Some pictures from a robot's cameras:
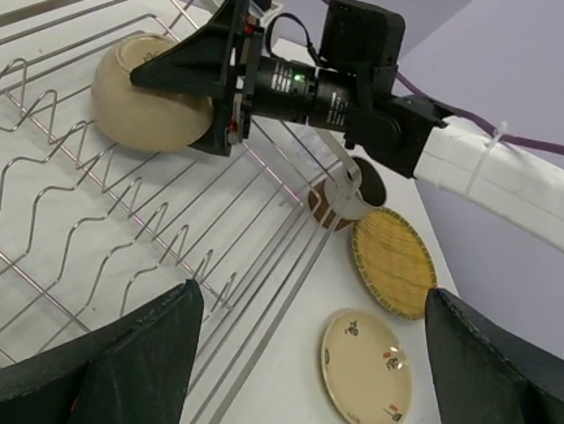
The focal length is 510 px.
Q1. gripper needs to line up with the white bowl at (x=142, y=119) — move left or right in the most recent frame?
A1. Left.

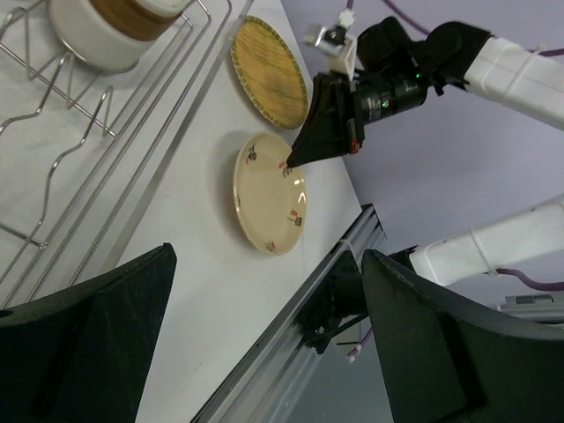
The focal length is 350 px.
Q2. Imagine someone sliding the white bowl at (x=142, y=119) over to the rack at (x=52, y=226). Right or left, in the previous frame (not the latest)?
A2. Left.

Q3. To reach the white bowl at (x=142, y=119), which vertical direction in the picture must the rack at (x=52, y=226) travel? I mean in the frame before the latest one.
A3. Up.

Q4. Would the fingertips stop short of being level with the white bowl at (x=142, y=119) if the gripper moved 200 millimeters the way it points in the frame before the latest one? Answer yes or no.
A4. Yes.

